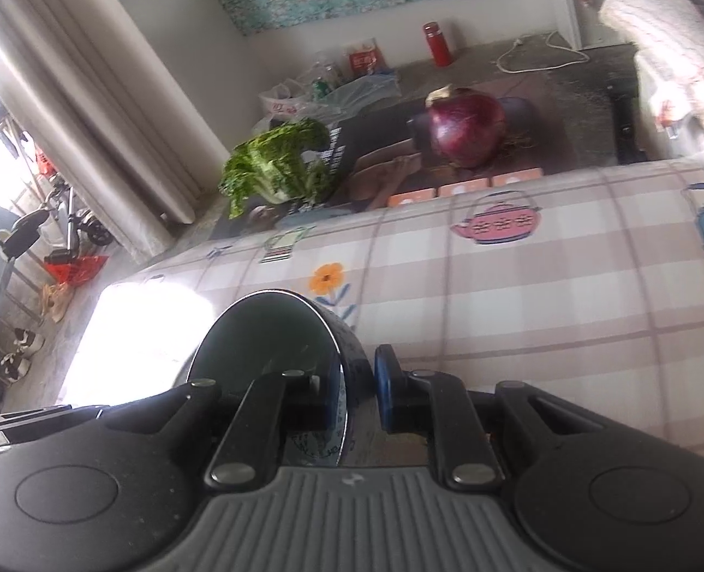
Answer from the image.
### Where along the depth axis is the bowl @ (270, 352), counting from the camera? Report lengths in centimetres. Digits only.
18.9

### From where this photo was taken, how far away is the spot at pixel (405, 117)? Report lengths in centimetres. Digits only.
59.4

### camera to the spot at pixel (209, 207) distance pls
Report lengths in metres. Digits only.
1.690

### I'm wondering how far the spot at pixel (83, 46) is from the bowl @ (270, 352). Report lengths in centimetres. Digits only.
173.0

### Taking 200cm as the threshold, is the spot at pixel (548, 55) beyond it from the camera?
No.

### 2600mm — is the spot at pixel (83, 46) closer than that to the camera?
Yes.

